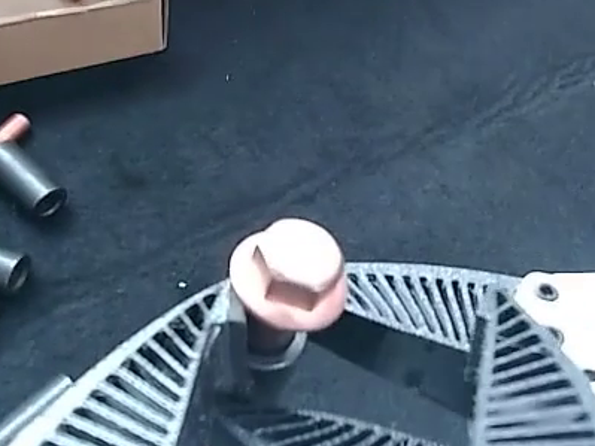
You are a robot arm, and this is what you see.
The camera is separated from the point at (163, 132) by 31 centimetres.
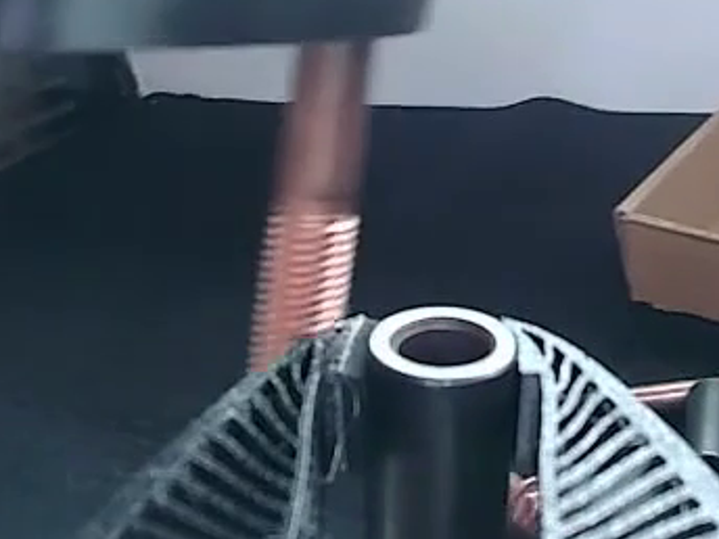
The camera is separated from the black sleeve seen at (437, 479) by 12 centimetres.
